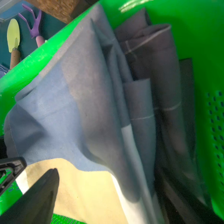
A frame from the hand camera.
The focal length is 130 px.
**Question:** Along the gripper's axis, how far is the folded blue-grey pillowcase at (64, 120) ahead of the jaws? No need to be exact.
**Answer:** 4 centimetres

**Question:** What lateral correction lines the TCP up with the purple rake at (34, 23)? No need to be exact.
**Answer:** left: 18 centimetres

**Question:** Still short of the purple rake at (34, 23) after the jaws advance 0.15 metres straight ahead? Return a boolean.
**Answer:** true

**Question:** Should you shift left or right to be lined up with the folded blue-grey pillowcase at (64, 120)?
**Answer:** left

